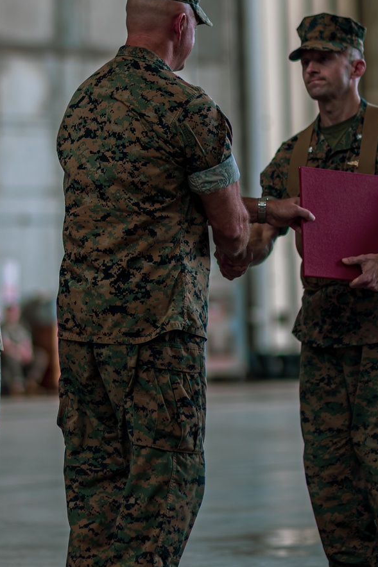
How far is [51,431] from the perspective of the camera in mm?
26438

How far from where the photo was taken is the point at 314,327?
27.9ft

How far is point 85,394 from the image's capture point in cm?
724

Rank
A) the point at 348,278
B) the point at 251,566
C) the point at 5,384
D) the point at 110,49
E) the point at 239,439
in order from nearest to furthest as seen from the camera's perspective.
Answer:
the point at 348,278 → the point at 251,566 → the point at 239,439 → the point at 5,384 → the point at 110,49

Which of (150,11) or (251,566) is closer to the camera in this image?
(150,11)

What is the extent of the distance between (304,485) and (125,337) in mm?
9317

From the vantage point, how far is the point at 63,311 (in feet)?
24.1

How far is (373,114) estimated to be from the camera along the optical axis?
856 centimetres

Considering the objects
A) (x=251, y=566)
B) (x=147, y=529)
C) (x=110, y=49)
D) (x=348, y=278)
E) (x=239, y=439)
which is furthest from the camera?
(x=110, y=49)

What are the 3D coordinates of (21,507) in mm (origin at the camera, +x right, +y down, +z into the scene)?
(-978, 1310, 14790)

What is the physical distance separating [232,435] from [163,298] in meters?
17.6

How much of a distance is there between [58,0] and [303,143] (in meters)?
38.7

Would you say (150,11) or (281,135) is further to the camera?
(281,135)

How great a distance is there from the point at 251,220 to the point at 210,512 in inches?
252

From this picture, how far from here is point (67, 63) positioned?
47.1 m

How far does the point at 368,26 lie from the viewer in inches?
2286

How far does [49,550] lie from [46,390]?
99.7ft

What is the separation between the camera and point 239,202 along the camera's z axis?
7302 mm

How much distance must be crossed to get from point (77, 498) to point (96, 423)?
218 mm

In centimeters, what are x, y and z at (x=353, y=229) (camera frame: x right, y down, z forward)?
(53, -17, 820)

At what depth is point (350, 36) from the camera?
342 inches

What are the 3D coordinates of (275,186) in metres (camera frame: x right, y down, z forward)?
(0.30, -0.34, 8.89)

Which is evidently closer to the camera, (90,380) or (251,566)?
(90,380)
